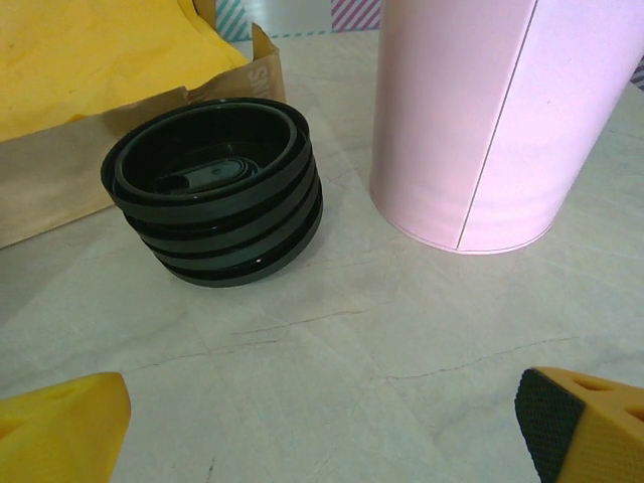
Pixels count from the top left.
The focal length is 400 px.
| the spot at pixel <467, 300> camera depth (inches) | 7.1 |
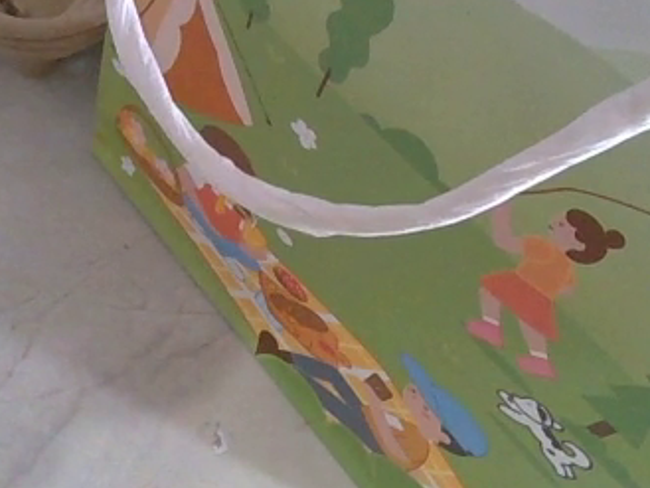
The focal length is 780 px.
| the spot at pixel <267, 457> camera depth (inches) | 11.5 |
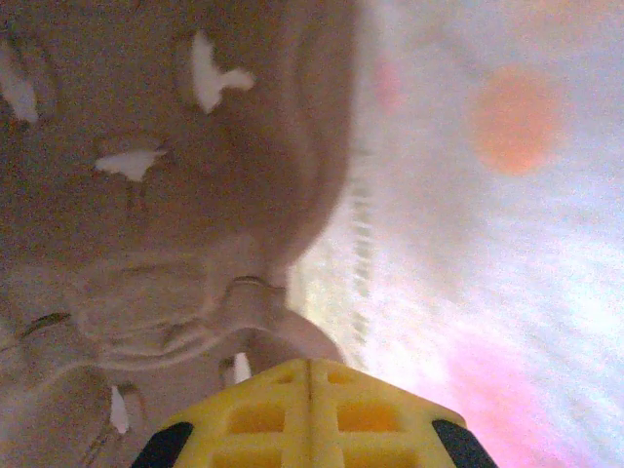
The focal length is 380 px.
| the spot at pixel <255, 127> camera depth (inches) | 4.6 |
